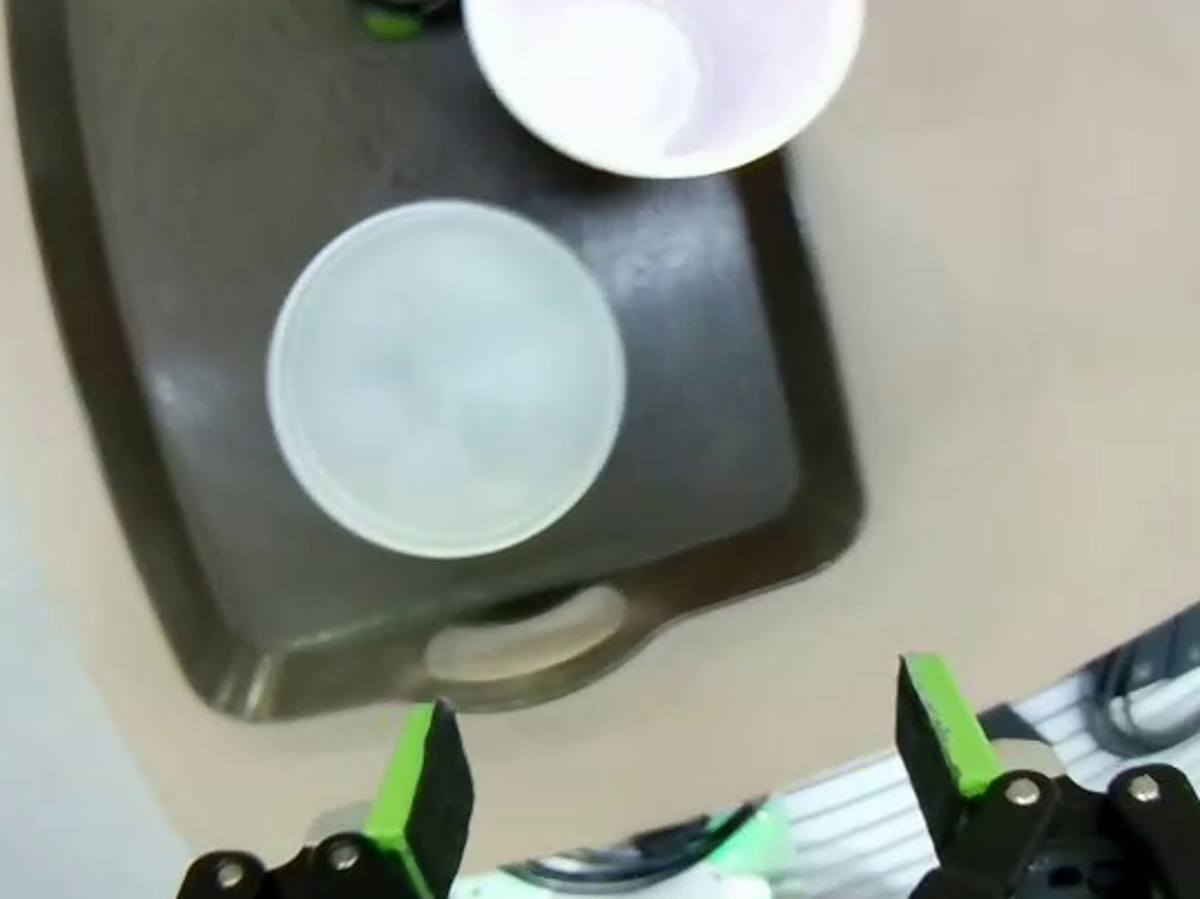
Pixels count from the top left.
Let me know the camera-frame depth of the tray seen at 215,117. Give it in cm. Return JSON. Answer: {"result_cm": 26.2}
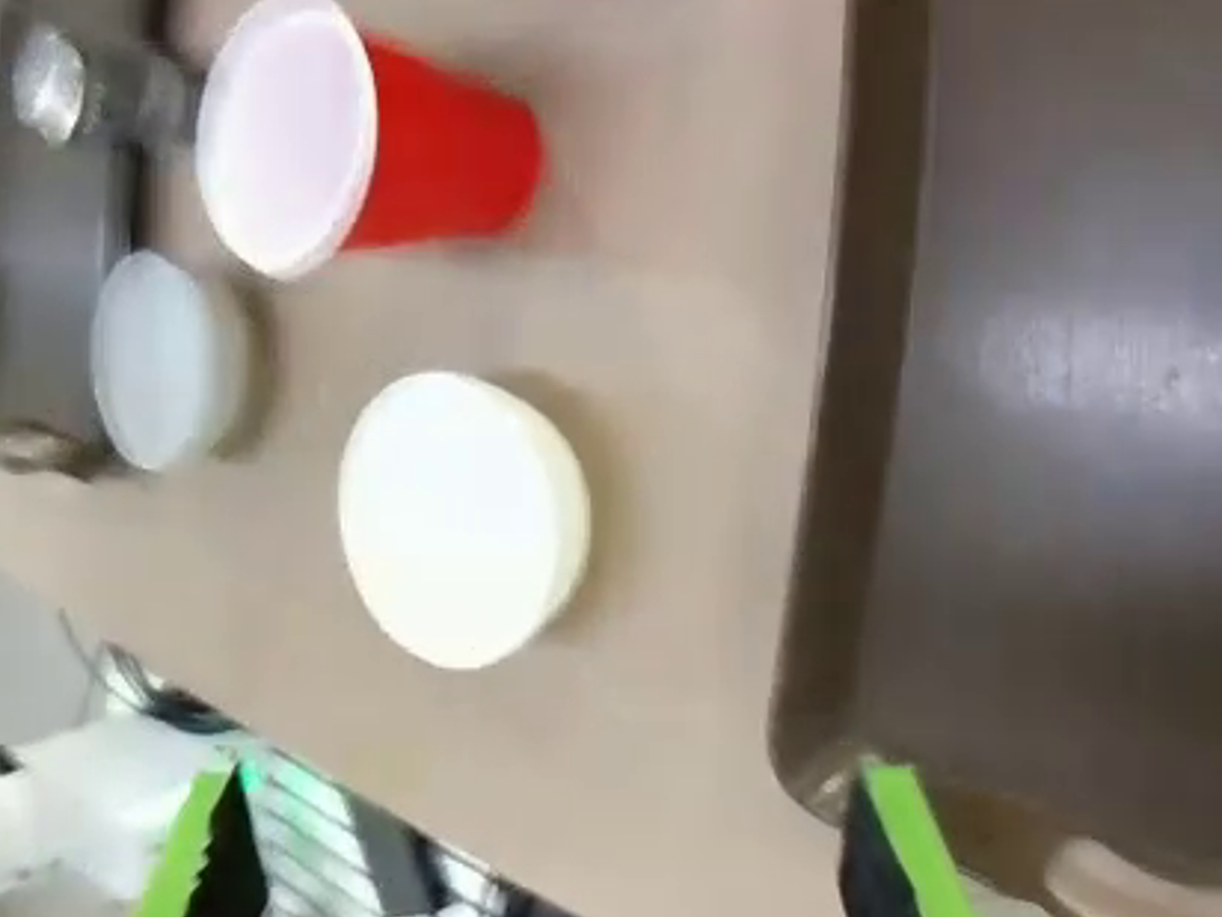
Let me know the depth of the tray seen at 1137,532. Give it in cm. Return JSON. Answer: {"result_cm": 28.4}
